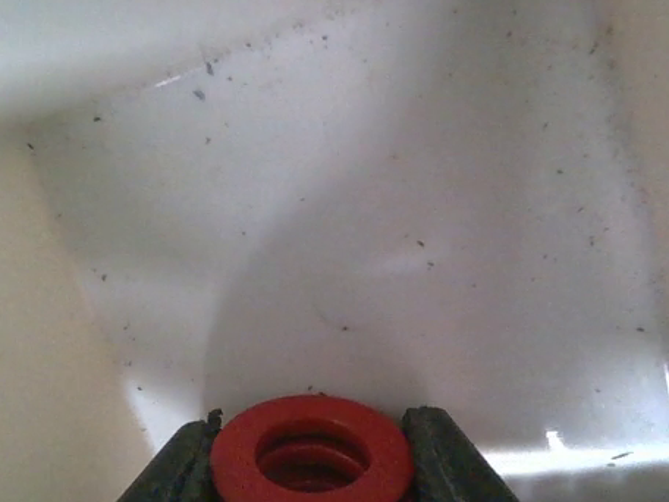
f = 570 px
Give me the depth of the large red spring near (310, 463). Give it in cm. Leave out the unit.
9.3
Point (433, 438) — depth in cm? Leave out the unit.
7.9
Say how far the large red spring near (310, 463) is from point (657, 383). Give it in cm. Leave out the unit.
5.6
